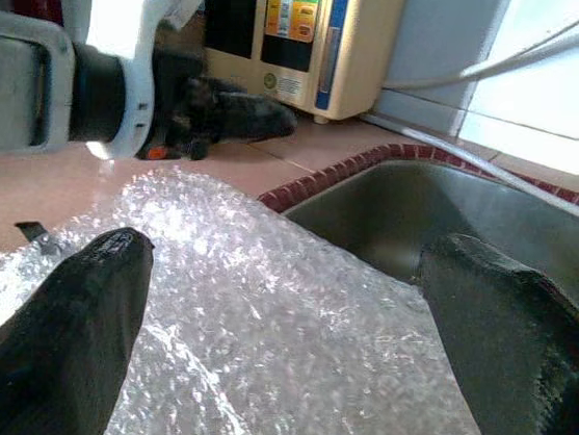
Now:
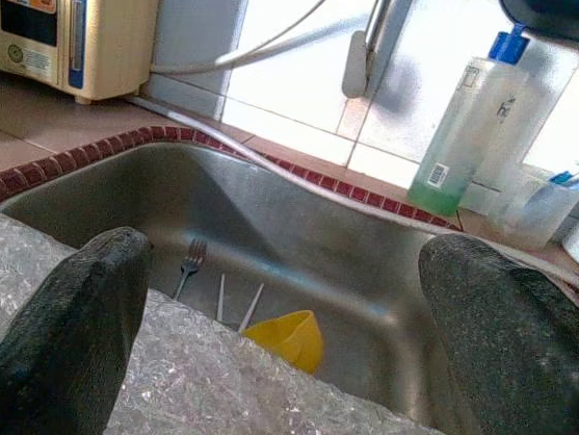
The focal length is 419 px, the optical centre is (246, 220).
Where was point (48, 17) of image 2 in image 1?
[304, 46]
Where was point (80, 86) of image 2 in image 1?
[325, 108]
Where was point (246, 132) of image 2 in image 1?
[490, 149]
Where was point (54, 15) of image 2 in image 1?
[310, 43]
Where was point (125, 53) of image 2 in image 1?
[368, 73]
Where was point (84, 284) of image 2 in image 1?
on the gripper
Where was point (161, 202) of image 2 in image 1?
[391, 220]
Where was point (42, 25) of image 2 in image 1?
[297, 54]
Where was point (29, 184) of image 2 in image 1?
[295, 200]
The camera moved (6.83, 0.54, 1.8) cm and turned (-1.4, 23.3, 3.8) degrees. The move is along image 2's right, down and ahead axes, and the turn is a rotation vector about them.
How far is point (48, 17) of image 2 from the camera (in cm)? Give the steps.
In image 1: (304, 46)
Lens distortion: small
Without the rotation = (304, 46) rotated by (1.4, -23.3, -3.8) degrees = (117, 30)
Disparity in x = 117 - 48 = 69 px
Pixels from centre = 117 - 246 = -129 px
Depth = (focal length * move right - pixels from centre * move ahead) / disparity = (419 * 6.83 - (-129) * 1.8) / 69 = (2861.77 - (-232.2)) / 69 = 3093.97 / 69 = 44.8 cm
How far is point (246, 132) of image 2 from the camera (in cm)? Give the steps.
In image 1: (490, 149)
Lens distortion: small
Without the rotation = (490, 149) rotated by (1.4, -23.3, -3.8) degrees = (293, 139)
Disparity in x = 293 - 246 = 47 px
Pixels from centre = 293 - 246 = 47 px
Depth = (focal length * move right - pixels from centre * move ahead) / disparity = (419 * 6.83 - 47 * 1.8) / 47 = (2861.77 - 84.6) / 47 = 2777.17 / 47 = 59.1 cm
